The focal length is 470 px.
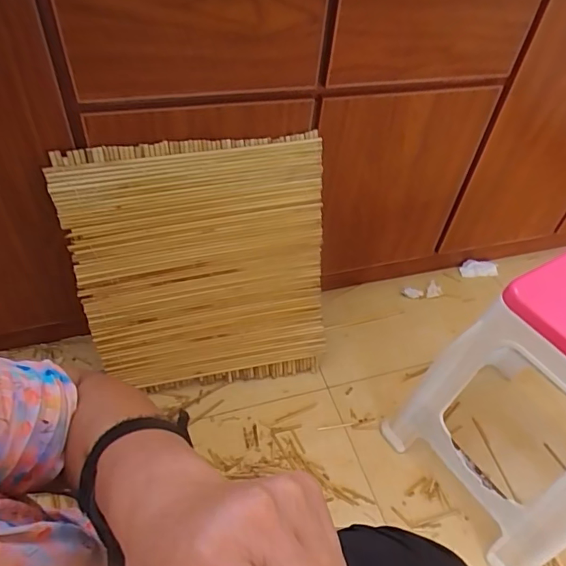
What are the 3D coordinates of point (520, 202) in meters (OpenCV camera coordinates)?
(0.585, -0.197, 1.164)

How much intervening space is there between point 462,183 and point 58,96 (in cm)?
81.4

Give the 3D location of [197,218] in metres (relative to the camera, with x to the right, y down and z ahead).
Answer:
(-0.155, -0.117, 0.856)

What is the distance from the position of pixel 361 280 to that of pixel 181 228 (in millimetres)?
593

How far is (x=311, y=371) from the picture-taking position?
1063mm

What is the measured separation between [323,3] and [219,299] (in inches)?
21.40

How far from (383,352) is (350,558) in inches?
27.86

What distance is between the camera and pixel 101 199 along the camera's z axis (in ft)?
2.544

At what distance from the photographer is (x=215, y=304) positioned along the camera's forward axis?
3.096 ft

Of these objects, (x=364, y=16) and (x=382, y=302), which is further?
(x=382, y=302)

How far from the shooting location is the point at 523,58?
0.887 m

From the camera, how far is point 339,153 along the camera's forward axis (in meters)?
0.901

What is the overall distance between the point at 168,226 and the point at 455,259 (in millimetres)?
816

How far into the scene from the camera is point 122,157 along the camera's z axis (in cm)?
75.8

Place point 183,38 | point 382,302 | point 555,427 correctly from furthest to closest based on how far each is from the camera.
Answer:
1. point 382,302
2. point 555,427
3. point 183,38

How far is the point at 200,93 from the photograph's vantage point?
755mm

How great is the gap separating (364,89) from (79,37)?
471 millimetres

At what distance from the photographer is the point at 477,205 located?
3.734 feet

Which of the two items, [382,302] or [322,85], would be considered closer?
[322,85]

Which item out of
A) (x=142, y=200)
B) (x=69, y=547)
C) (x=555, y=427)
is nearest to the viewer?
(x=69, y=547)

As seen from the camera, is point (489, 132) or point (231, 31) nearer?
point (231, 31)

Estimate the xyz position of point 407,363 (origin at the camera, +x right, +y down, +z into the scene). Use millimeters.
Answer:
(300, 193, 1139)

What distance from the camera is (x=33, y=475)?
328mm
